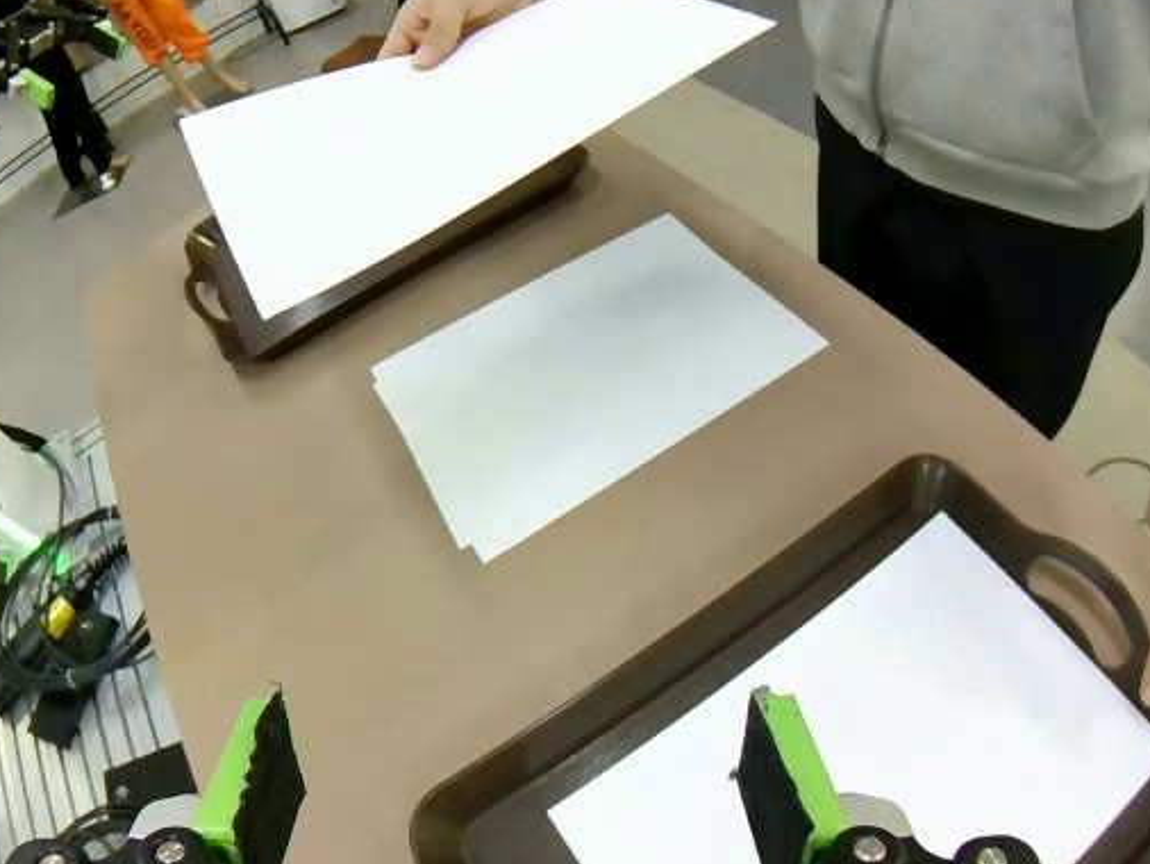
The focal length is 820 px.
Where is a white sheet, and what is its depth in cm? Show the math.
Position in the image: (553, 389)
Opposite edges: (422, 469), (743, 276)
Span in pixels = sqrt((743 - 422)^2 + (469 - 276)^2) = 375 px
Actual span ≈ 29.6 cm
Distance from the camera = focal length * actual span / span in pixels = 820 * 29.6 / 375 = 64.7 cm
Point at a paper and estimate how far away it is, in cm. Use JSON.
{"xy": [953, 705], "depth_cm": 39.6}
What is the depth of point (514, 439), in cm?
59.3
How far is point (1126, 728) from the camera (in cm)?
35.2
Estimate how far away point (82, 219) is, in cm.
313.2
